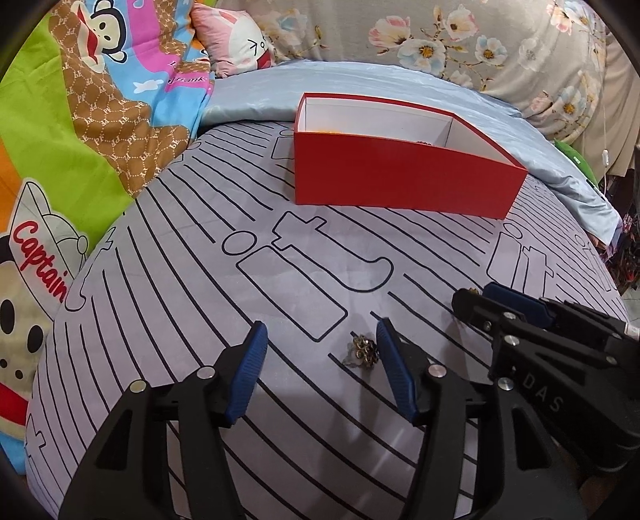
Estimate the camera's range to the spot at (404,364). 8.1 cm
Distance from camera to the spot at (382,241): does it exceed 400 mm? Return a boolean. false
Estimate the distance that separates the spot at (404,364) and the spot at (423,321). 6.8 cm
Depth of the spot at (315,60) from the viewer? 83.7 cm
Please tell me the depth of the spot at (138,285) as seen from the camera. 14.3 cm
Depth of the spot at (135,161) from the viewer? 27.9 cm
